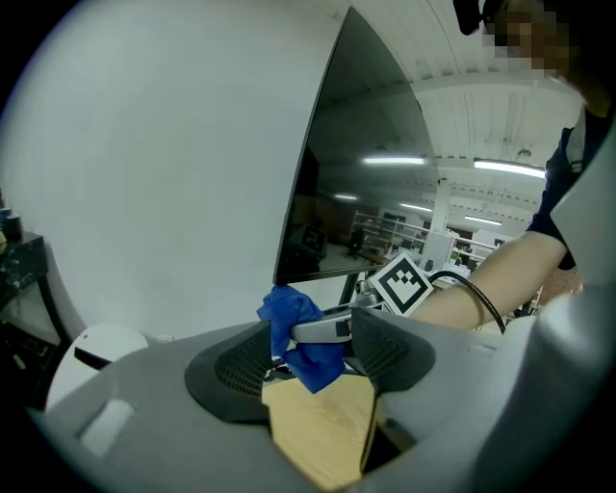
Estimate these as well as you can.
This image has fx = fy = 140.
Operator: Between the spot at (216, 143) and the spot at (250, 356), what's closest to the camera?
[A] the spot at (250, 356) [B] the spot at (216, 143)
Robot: [A] the spot at (250, 356)
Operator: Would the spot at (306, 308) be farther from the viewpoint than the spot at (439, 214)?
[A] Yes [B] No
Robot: [B] No
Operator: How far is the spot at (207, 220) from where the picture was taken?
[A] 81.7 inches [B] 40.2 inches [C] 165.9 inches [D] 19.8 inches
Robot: [D] 19.8 inches
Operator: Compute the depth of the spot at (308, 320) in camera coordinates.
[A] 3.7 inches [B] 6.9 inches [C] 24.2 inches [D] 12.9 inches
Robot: [B] 6.9 inches
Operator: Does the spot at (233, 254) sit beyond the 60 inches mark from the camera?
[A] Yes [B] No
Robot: [B] No
